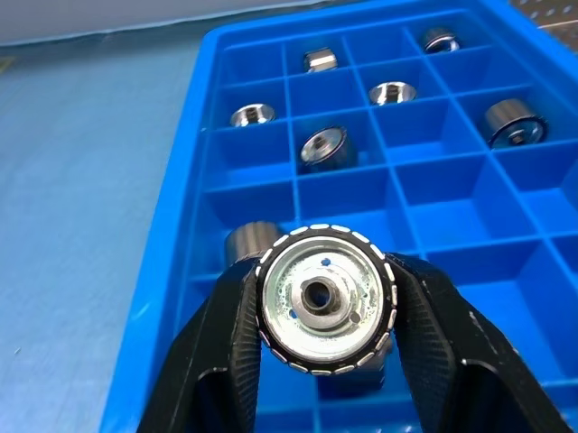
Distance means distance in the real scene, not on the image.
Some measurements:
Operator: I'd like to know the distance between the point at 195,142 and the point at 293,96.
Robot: 3.8 inches
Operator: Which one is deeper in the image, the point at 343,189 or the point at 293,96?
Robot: the point at 293,96
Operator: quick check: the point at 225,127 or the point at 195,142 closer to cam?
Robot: the point at 195,142
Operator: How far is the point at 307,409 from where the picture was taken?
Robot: 4.3 inches
